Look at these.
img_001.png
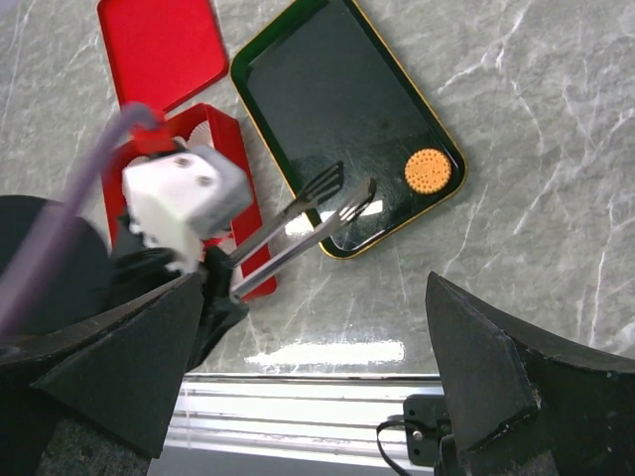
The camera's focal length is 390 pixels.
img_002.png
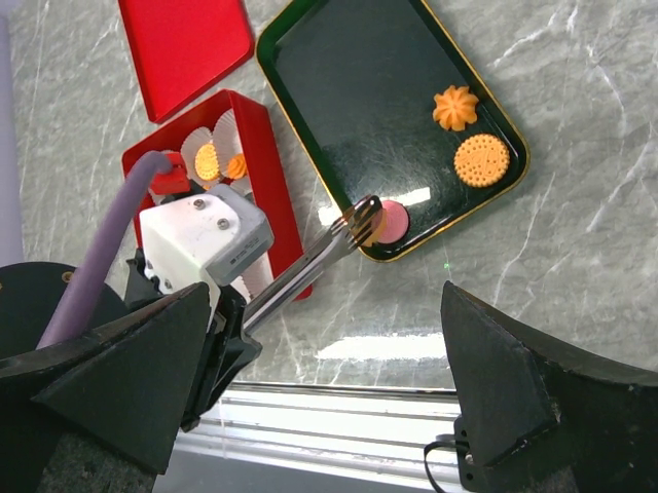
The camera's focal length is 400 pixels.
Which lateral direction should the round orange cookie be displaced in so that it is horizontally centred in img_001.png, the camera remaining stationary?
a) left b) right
a)
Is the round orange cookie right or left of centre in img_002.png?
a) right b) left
a)
